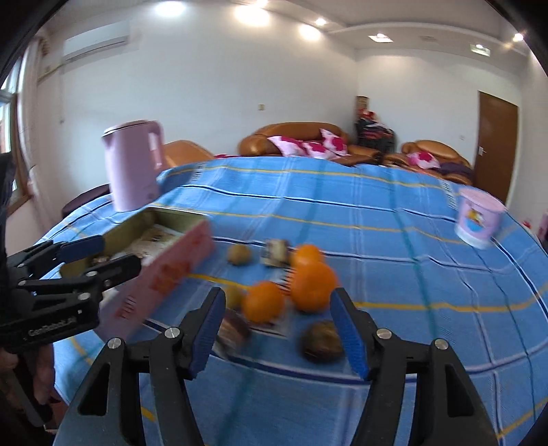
what is distance of the spot at pixel x=158, y=232 to the camera
Answer: About 12.5 inches.
Work out how much farther the spot at pixel x=352, y=124 lies from the camera than the spot at pixel x=305, y=369 does.
Answer: About 141.3 inches.
Estimate the camera's range to the spot at pixel x=311, y=207.
Answer: About 14.9 inches.
How far does the spot at pixel x=217, y=59 lie from the point of view of this shot?
Answer: About 71.0 inches.
Could you check if the spot at pixel x=403, y=149 is closer to the camera than 61 inches? Return a boolean.
Answer: False
So how far away from us is the spot at pixel x=182, y=244 in this picture?
Answer: About 8.7 inches.
